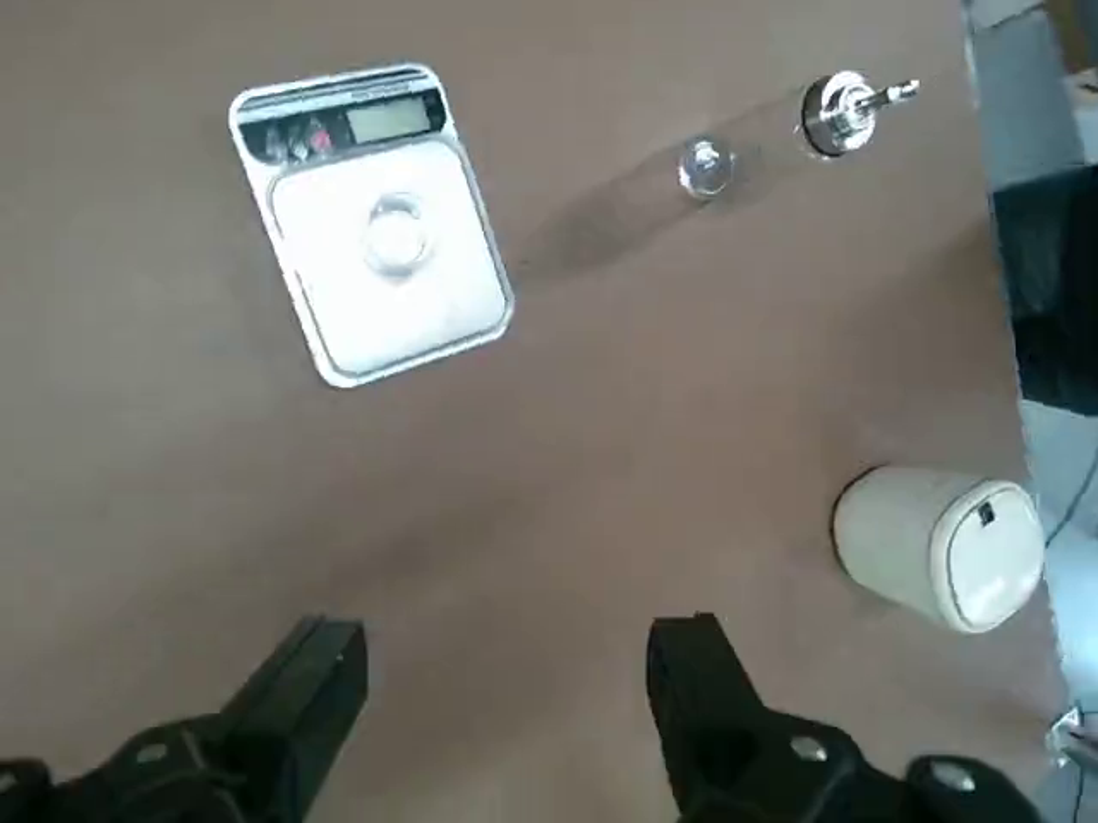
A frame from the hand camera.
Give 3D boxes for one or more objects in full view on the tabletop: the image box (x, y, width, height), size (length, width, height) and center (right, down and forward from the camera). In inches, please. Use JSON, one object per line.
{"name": "white digital scale", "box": [230, 63, 283, 324], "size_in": [8.0, 5.8, 1.3], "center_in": [-4.8, -5.3, 18.7]}

